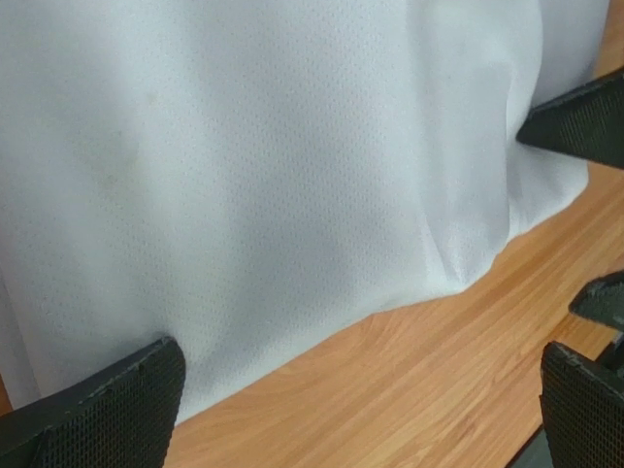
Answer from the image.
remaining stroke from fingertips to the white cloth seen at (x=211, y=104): 3.6cm
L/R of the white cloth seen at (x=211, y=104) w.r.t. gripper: left
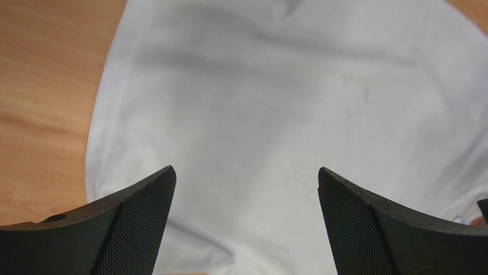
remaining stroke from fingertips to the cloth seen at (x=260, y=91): 10.5cm
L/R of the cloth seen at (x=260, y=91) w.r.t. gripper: right
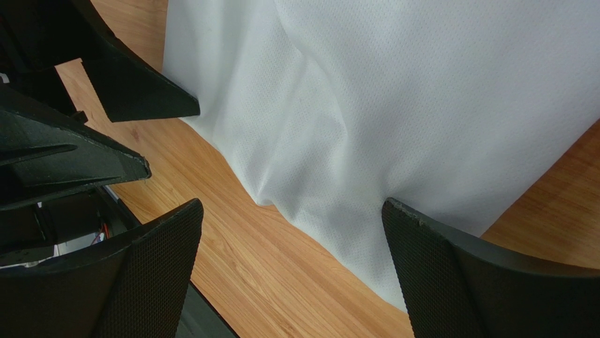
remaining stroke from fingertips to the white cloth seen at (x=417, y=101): 2.0cm
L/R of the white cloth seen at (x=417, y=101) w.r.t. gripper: right
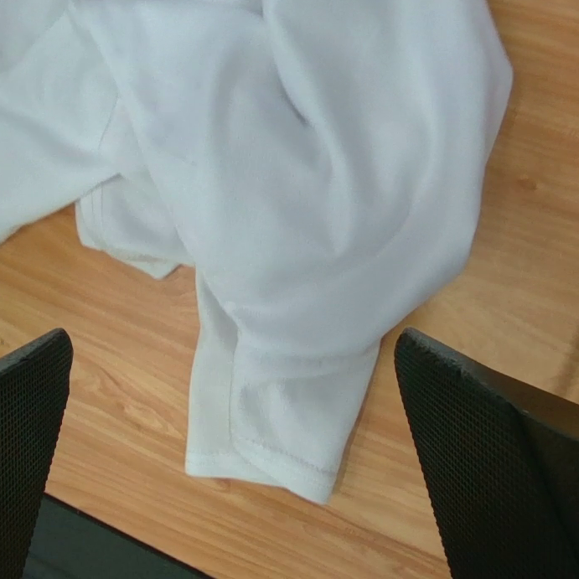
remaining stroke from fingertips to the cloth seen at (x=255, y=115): 12.2cm
